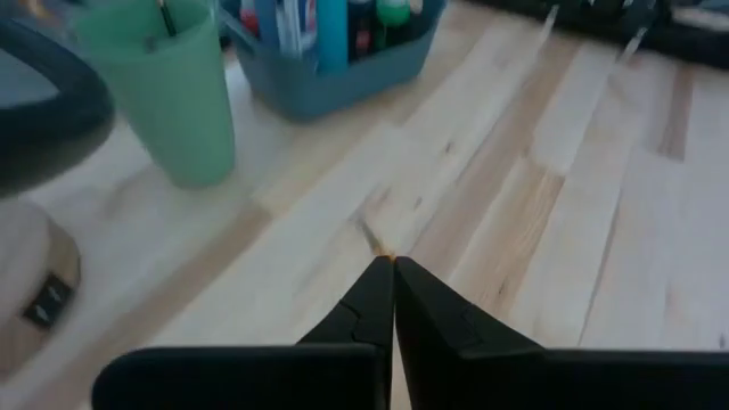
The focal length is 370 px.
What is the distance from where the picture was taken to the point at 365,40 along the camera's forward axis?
383mm

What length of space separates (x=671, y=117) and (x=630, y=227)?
0.187 meters

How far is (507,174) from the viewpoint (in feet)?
1.062

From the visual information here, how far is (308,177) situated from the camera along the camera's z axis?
31.3 centimetres

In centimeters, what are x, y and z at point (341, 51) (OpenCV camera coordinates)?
(-2.6, -15.8, 36.9)

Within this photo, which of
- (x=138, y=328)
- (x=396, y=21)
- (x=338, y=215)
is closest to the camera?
(x=138, y=328)

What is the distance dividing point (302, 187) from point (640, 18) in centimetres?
49.9

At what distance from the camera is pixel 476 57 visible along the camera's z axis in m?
0.455

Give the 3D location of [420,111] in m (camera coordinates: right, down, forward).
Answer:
(0.055, -0.100, 0.378)

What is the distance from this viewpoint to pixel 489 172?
1.066ft

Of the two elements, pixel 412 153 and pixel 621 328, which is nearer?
pixel 621 328

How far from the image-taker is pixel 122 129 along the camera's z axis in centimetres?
34.2

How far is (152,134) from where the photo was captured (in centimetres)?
24.8

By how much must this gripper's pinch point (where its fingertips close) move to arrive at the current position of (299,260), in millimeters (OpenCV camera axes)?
(-58, 17, 151)

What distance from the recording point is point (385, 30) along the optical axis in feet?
1.229

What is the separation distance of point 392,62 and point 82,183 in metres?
0.294

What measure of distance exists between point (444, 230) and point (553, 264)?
0.265ft

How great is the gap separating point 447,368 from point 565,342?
208 mm

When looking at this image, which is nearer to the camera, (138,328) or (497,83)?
(138,328)

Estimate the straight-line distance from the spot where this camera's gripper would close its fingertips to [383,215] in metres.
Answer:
0.180

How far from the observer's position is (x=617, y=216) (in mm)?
297

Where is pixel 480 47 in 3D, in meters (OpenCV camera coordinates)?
(0.146, -0.208, 0.472)

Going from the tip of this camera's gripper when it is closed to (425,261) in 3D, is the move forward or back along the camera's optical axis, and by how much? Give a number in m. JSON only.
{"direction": "forward", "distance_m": 0.154}

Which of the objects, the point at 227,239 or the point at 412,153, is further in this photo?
the point at 412,153

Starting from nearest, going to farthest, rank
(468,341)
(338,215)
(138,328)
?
(468,341) → (138,328) → (338,215)

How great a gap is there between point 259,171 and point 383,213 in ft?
0.371

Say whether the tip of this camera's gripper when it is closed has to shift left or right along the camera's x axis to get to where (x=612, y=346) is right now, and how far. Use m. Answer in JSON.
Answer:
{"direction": "right", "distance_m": 0.144}
